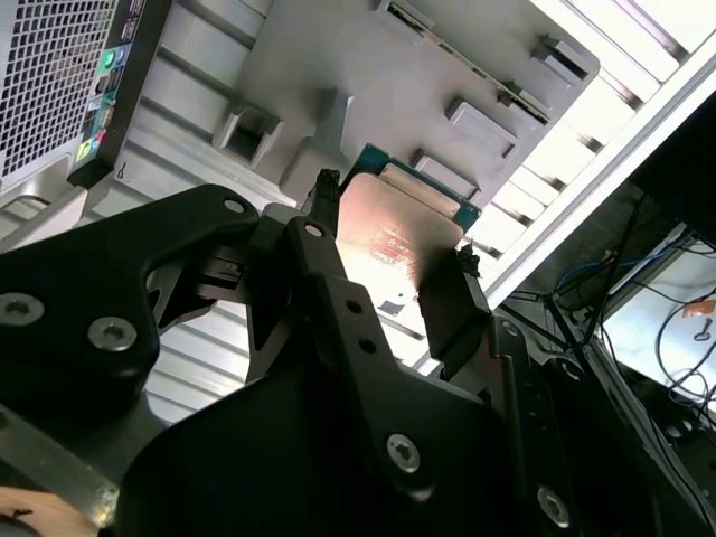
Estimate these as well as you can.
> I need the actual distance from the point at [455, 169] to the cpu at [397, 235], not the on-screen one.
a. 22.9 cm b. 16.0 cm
a. 22.9 cm
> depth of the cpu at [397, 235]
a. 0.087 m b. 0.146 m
b. 0.146 m
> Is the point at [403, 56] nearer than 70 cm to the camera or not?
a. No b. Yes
b. Yes
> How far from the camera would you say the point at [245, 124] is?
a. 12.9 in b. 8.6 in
a. 12.9 in
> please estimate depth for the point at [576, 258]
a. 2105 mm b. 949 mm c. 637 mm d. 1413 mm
d. 1413 mm
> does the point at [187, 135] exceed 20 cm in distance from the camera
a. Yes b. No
a. Yes
